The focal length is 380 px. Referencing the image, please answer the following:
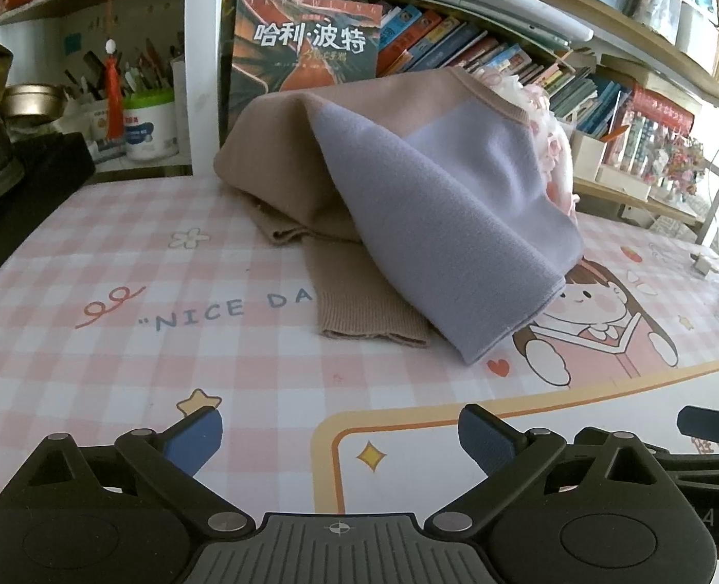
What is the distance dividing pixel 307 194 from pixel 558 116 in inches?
18.03

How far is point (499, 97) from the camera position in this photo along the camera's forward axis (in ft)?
1.201

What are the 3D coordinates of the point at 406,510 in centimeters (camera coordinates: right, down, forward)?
(2.3, 10.4, 16.2)

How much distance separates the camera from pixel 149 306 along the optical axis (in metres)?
0.253

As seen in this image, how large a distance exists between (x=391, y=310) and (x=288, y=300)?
0.073m

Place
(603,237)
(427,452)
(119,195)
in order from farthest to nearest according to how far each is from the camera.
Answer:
1. (603,237)
2. (119,195)
3. (427,452)

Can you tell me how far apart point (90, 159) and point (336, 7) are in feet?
1.305

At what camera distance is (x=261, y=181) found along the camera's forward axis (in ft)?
1.112

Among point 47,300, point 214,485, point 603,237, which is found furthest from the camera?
point 603,237

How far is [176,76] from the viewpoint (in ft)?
1.388

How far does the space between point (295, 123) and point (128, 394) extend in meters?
0.247

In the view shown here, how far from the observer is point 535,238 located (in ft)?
1.080

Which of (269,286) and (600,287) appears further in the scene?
(600,287)

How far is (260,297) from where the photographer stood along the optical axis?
0.896 ft

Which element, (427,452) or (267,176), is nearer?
(427,452)

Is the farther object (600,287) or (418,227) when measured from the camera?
(600,287)

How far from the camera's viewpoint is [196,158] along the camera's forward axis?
16.95 inches

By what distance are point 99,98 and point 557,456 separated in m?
0.745

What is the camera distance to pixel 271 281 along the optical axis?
0.290 metres

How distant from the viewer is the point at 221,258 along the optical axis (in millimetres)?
308

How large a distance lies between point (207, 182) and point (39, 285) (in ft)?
0.777

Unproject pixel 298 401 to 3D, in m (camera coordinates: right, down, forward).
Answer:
(-0.034, 0.061, 0.207)

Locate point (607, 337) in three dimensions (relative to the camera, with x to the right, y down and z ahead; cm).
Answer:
(21.9, 3.6, 28.7)
